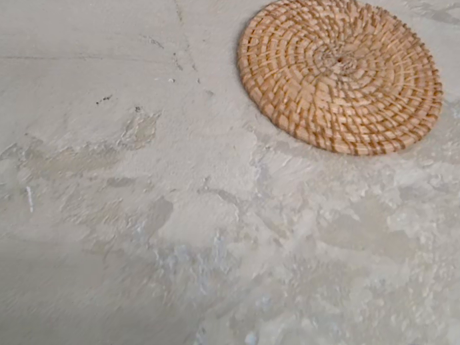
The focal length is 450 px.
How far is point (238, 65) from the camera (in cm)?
24.0
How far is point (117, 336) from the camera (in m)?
0.160
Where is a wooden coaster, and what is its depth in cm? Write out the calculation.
Location: (339, 75)
Opposite edges: (239, 43), (440, 106)
Apparent size = √((440 − 239)² + (106 − 43)²) = 211 px
True size ≈ 10.8 cm
Distance from the camera = focal length × true size / apparent size = 450 × 10.8 / 211 = 23.0 cm
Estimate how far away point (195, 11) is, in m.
0.265
